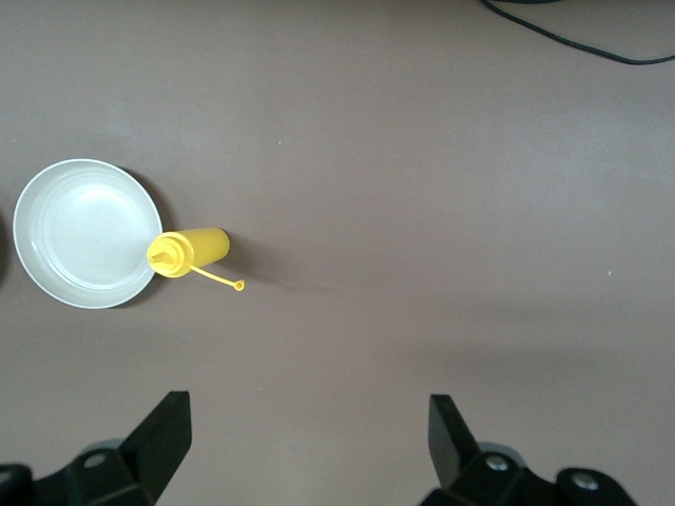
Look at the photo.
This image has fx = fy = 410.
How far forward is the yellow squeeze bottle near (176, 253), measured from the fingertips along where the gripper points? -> 0.253 m forward.
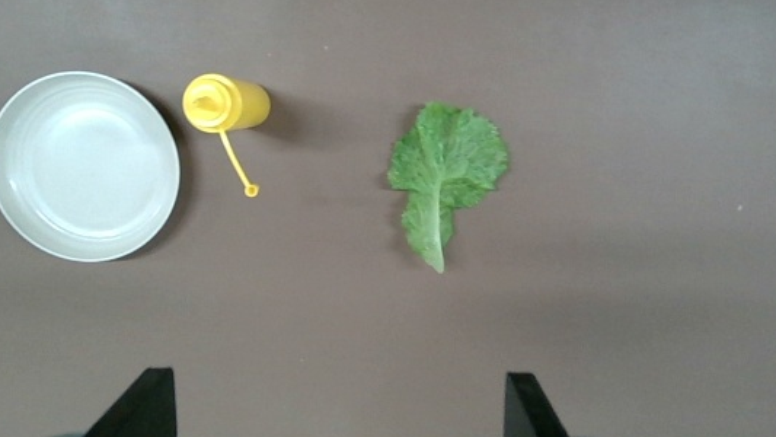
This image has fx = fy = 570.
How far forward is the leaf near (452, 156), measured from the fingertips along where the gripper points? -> 0.427 m forward.
